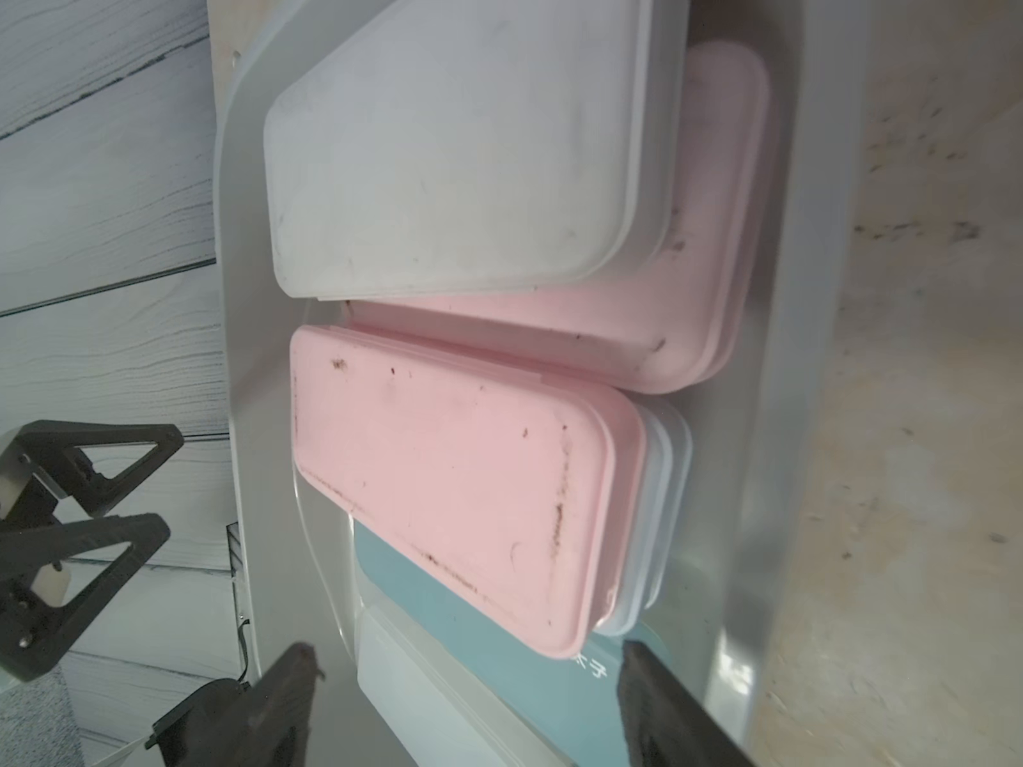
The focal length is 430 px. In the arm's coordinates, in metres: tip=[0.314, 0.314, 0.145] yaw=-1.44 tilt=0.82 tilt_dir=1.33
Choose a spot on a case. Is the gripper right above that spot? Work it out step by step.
Case: at (461, 479)
Going straight down, the gripper lands at: (602, 549)
Error right in the picture ≈ -0.057 m
Error up in the picture ≈ 0.007 m
Picture right, in the arm's axes = (cos(yaw), sin(yaw)) = (cos(-1.44), sin(-1.44)) = (0.130, -0.991)
Picture up, in the arm's axes = (-sin(yaw), cos(yaw)) = (0.991, 0.130)
Move = error right × picture right + error up × picture up = -0.057 × (0.130, -0.991) + 0.007 × (0.991, 0.130) = (0.000, 0.057) m
Target = tip + move = (0.314, 0.314) + (0.000, 0.057) = (0.314, 0.371) m
Length of the move = √(0.000² + 0.057²) = 0.057 m
Lined up (within 0.02 m)? 0.057 ≥ 0.02, so no
